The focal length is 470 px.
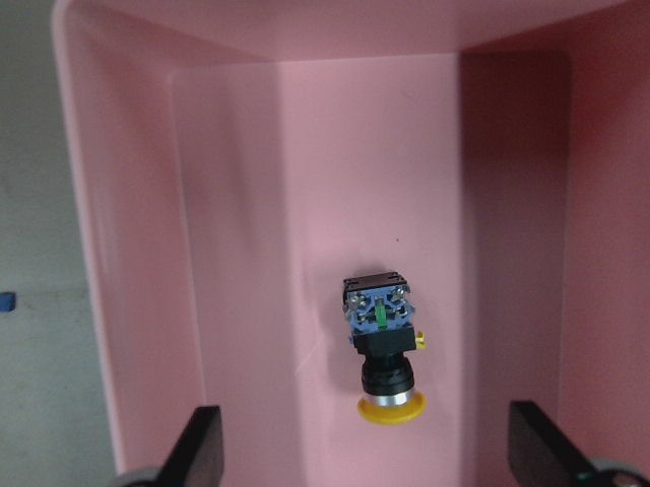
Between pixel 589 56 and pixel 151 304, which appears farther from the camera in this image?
pixel 589 56

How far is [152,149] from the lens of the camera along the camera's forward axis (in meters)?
0.223

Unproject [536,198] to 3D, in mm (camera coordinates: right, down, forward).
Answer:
(119, -27, 268)

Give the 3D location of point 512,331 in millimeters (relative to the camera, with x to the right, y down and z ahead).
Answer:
(111, 52, 282)

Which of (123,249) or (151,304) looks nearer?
(123,249)

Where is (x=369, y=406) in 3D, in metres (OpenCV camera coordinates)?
(0.023, 0.088, 0.258)

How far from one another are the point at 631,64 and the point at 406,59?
0.105 m

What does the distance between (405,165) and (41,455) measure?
27.9 cm

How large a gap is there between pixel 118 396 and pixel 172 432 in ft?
0.191

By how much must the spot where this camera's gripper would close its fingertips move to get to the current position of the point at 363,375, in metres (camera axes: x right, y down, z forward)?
(0.008, 0.014, 0.098)

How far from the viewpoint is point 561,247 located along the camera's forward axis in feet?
0.897

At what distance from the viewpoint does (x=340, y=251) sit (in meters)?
0.269

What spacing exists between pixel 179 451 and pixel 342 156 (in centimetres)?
18.0

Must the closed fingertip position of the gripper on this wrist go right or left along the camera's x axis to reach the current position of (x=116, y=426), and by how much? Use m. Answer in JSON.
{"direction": "left", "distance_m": 0.092}

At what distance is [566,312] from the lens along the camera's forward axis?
279mm

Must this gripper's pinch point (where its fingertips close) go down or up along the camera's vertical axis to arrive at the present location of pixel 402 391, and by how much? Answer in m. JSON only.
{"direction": "down", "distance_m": 0.020}

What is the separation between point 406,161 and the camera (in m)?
0.262

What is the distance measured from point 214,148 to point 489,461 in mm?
252

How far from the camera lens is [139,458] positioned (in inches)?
7.60

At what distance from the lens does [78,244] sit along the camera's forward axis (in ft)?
0.863

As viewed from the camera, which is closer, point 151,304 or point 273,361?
point 151,304

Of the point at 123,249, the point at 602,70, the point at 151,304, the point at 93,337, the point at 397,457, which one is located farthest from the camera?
the point at 397,457

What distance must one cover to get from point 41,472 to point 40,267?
13.0 cm

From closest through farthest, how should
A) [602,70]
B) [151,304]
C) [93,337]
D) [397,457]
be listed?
[151,304] → [602,70] → [93,337] → [397,457]

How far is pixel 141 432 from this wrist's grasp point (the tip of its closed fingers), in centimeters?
9.8

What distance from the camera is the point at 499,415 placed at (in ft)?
0.956

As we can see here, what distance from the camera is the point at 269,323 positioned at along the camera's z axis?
0.893 ft
